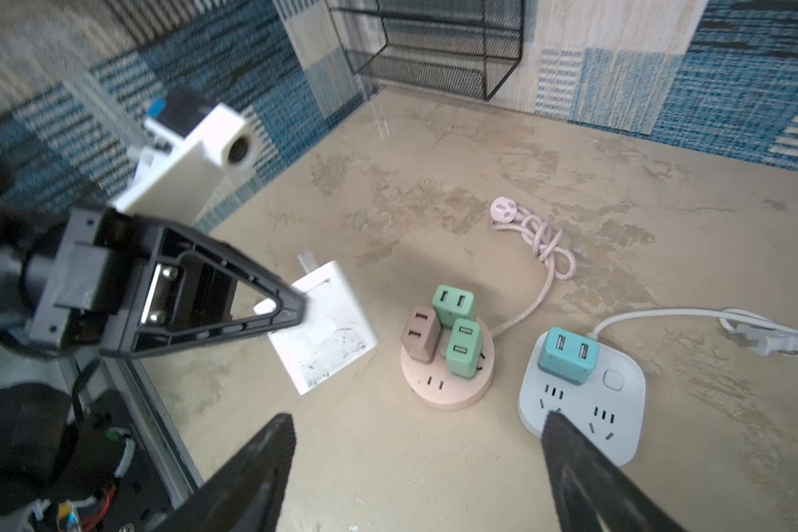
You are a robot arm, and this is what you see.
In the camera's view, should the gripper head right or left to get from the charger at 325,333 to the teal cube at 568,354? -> Right
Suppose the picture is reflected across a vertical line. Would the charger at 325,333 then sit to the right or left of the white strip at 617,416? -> Right
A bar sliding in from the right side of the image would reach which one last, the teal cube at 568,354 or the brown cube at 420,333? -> The brown cube
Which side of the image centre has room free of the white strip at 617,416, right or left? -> Left
